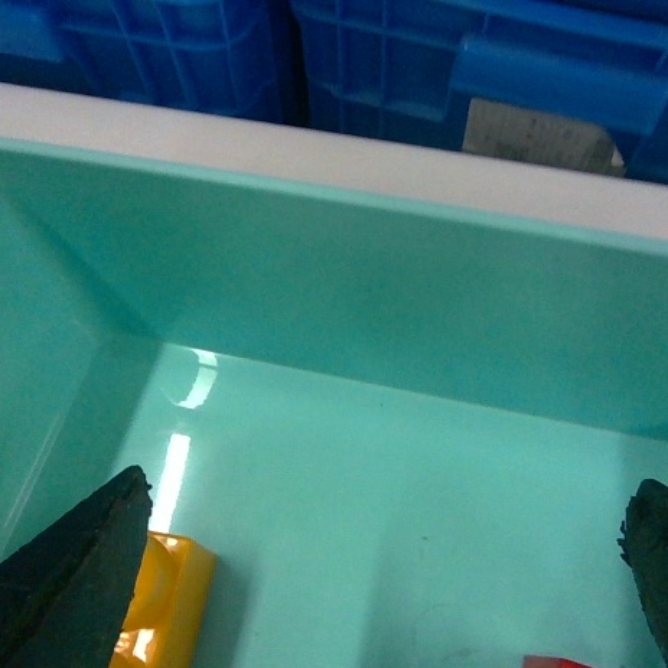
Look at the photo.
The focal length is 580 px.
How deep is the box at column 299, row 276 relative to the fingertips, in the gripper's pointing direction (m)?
0.095 meters
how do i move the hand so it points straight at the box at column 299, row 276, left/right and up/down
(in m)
left by 0.021 meters; up by 0.002 meters
